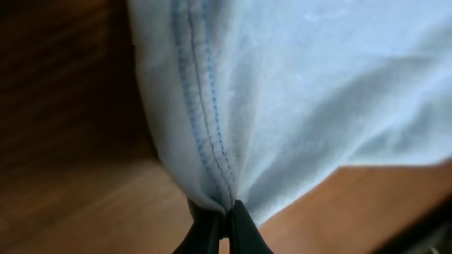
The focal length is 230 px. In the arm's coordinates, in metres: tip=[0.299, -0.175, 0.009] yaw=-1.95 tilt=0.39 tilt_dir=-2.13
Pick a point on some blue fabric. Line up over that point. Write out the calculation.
Blue fabric: pixel (296, 84)
Spot straight below the gripper: (214, 188)
Gap right in the picture ≈ 0.045 m
Gap up in the picture ≈ 0.042 m
Picture right, in the arm's axes = (cos(yaw), sin(yaw)) = (cos(-1.95), sin(-1.95)) = (-0.370, -0.929)
Picture up, in the arm's axes = (-sin(yaw), cos(yaw)) = (0.929, -0.370)
Move = gap right × picture right + gap up × picture up = 0.045 × (-0.370, -0.929) + 0.042 × (0.929, -0.370) = (0.022, -0.057) m
Goal = tip + move = (0.299, -0.175) + (0.022, -0.057) = (0.321, -0.232) m
Distance to move = √(0.022² + (-0.057)²) = 0.061 m
Lined up before moving (within 0.02 m)? 0.061 ≥ 0.02, so no
